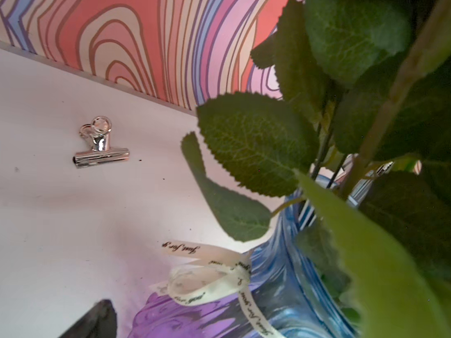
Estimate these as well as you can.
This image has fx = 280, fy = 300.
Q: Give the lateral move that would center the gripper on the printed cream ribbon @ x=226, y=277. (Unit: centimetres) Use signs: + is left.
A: +1.2
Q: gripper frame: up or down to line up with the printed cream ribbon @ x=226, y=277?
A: down
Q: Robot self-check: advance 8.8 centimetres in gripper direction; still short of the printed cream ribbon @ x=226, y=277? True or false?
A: false
